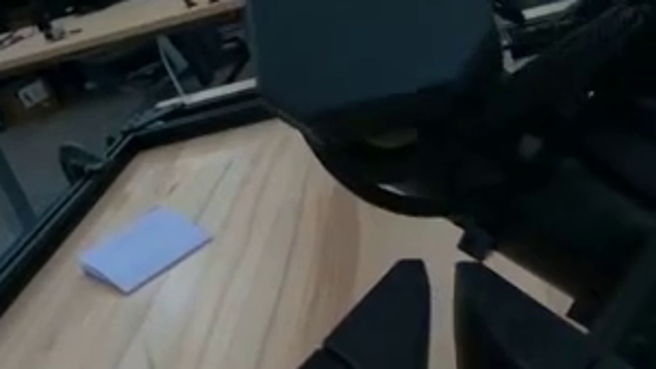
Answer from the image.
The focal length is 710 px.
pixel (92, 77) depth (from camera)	4430 mm
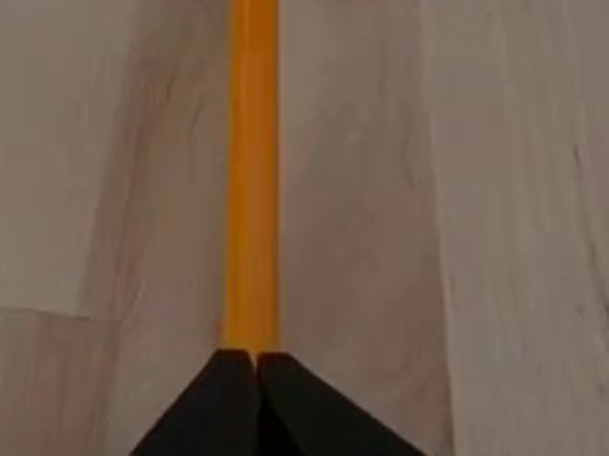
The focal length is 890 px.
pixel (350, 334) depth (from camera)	107 mm
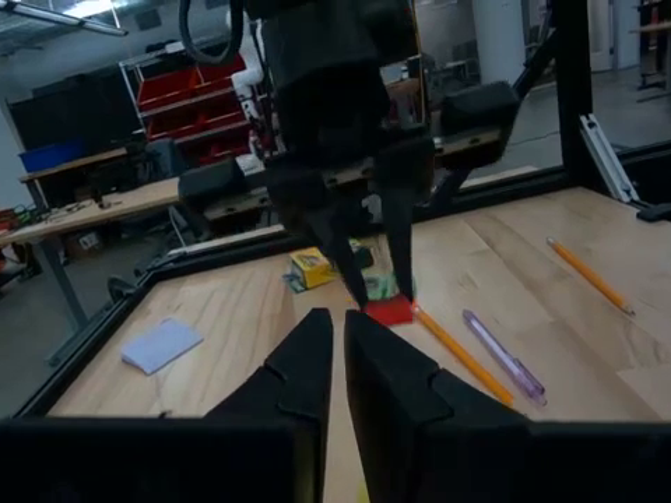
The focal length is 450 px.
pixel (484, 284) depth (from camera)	513 mm
